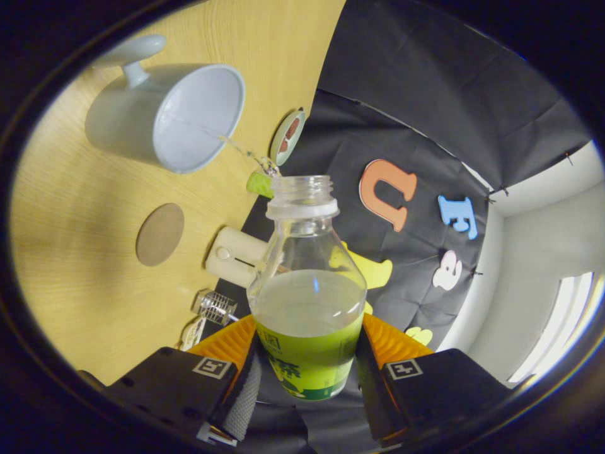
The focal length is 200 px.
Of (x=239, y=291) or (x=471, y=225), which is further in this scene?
(x=471, y=225)

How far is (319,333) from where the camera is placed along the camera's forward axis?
8.6 centimetres

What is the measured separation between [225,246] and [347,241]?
49.1 centimetres

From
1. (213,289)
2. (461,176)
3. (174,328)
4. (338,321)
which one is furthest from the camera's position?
(461,176)

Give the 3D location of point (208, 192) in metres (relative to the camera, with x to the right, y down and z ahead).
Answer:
(-0.180, -0.076, 0.357)

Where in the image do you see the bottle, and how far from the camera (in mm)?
[307, 284], 93 mm

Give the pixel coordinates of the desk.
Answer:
(87, 252)

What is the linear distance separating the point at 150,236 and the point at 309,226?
0.778ft

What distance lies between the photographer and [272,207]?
0.326 ft

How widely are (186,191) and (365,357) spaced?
0.33m

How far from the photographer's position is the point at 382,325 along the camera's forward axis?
0.11 metres

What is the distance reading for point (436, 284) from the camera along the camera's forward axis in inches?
33.24

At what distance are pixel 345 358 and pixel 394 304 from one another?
86.0cm

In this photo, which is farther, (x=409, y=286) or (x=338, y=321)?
(x=409, y=286)

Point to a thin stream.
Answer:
[232, 147]

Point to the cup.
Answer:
(169, 116)

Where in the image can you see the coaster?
(159, 234)

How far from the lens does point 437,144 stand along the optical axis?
91.7cm

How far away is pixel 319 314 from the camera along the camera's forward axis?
0.09 meters

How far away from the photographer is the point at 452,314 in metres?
0.85

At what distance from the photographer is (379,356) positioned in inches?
3.07

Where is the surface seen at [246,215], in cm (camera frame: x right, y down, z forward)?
(-20.9, -5.0, 74.3)
